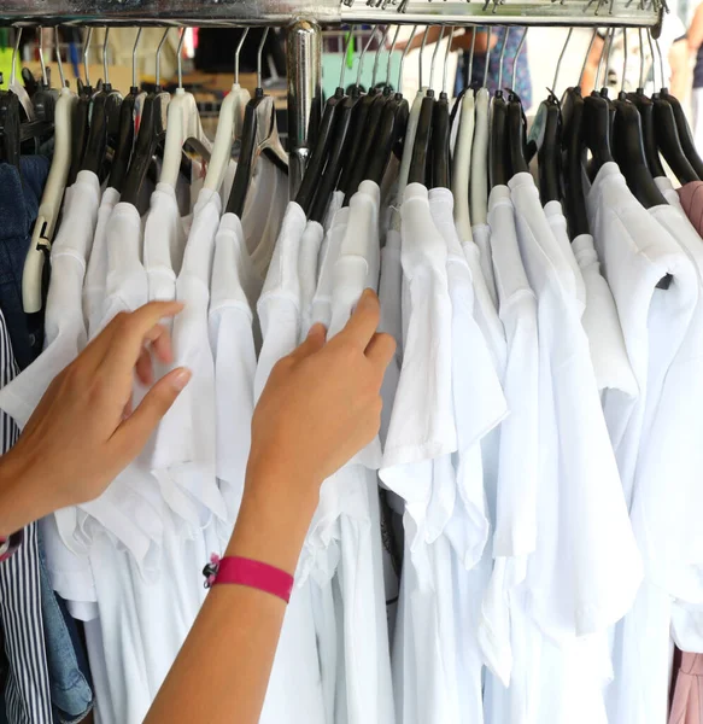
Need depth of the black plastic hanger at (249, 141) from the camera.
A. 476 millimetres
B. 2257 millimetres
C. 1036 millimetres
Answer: C
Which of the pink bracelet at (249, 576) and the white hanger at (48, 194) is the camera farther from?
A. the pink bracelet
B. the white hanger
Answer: B
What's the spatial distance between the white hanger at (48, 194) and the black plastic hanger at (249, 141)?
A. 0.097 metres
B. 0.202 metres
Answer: B
